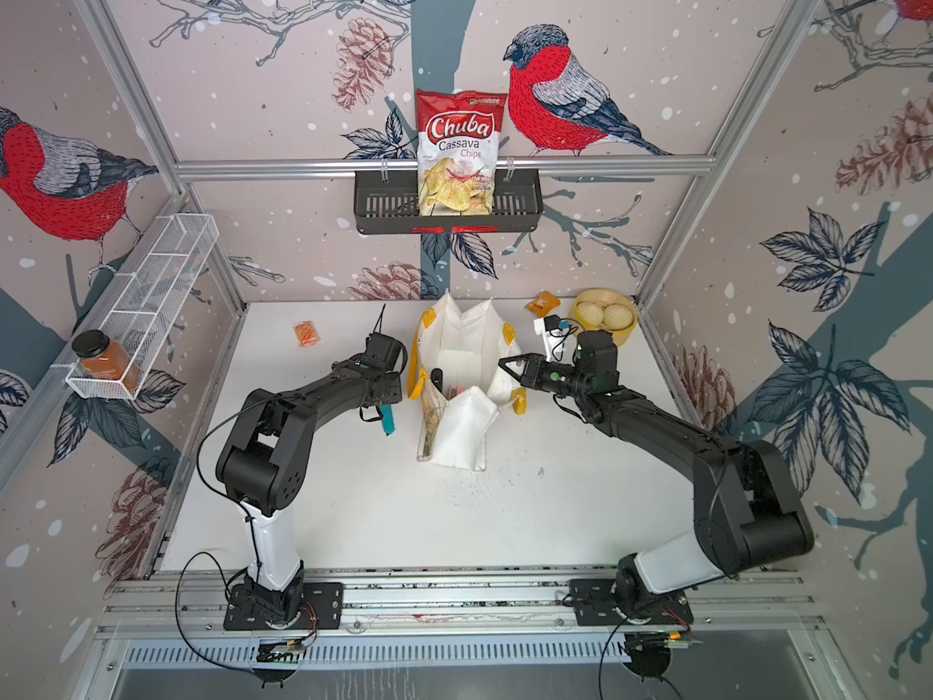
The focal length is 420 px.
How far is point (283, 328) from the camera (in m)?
1.18
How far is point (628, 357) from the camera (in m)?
1.11
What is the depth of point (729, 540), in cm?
44.5
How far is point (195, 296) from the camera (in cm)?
106.8
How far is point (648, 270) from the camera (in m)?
1.19
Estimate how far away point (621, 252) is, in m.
1.19
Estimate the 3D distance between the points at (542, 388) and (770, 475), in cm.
37.1
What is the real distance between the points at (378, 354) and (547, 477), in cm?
45.2
